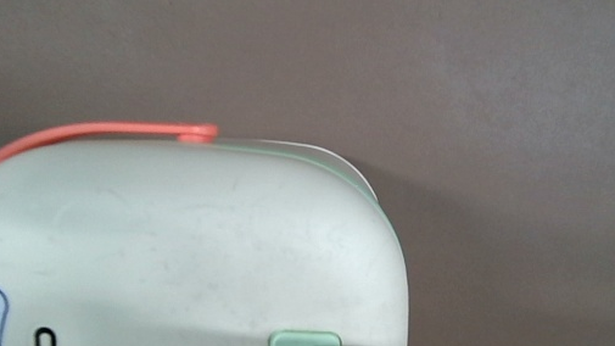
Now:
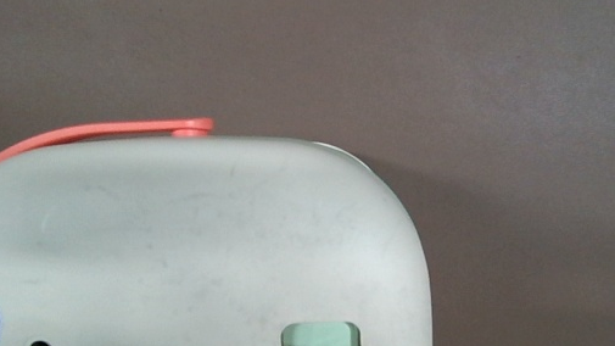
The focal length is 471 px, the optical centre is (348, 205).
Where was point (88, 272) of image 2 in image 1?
[94, 268]
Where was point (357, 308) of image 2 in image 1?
[340, 320]
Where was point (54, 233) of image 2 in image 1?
[64, 230]
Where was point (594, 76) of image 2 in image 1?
[584, 102]
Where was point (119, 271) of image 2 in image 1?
[124, 269]
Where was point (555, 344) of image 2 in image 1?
out of view
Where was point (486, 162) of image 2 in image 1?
[474, 176]
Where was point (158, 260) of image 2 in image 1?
[161, 262]
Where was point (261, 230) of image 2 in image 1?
[257, 243]
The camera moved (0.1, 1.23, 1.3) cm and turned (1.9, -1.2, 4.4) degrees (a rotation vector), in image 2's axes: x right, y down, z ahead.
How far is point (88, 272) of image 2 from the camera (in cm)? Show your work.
Match in image 1: (94, 268)
Lens distortion: small
With the camera's turn undone = (94, 268) rotated by (-1.9, 1.2, -4.4) degrees = (111, 302)
Parallax in y = 302 − 272 = 30 px
Pixels from centre = 302 − 205 = 97 px
Depth = (focal length × move down − pixels from centre × move ahead) / parallax = (471 × 1.23 − 97 × 1.3) / 30 = (579.33 − 126.1) / 30 = 453.23 / 30 = 15.1 cm
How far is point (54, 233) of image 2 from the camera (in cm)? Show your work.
Match in image 1: (64, 230)
Lens distortion: small
With the camera's turn undone = (64, 230) rotated by (-1.9, 1.2, -4.4) degrees = (80, 266)
Parallax in y = 266 − 233 = 33 px
Pixels from centre = 266 − 205 = 61 px
Depth = (focal length × move down − pixels from centre × move ahead) / parallax = (471 × 1.23 − 61 × 1.3) / 33 = (579.33 − 79.3) / 33 = 500.03 / 33 = 15.2 cm
